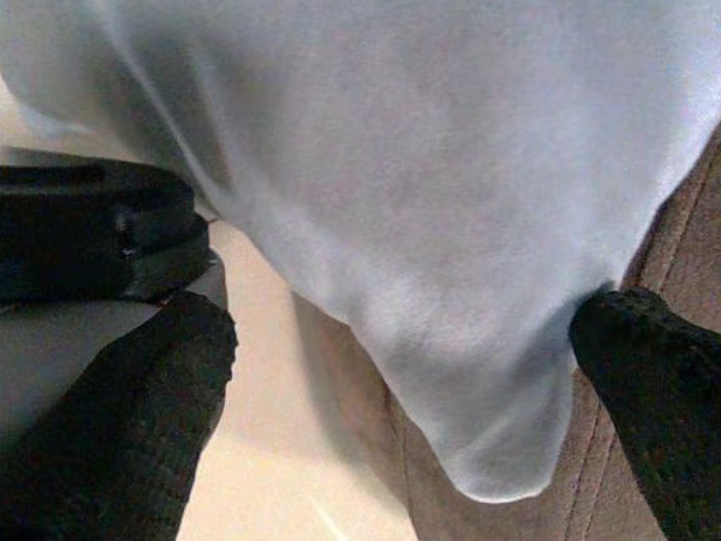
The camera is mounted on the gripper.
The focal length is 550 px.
For this image, determine the depth of the point at (702,292). (in inches) 6.1 inches
The point at (355,10) to the point at (646,386), how far (inches)? 2.7 inches
Give me the depth of the point at (355,10). (in inches) 3.0 inches
Work out how far the point at (136,525) is from the camera's viewpoint. (in inches) 2.5 inches
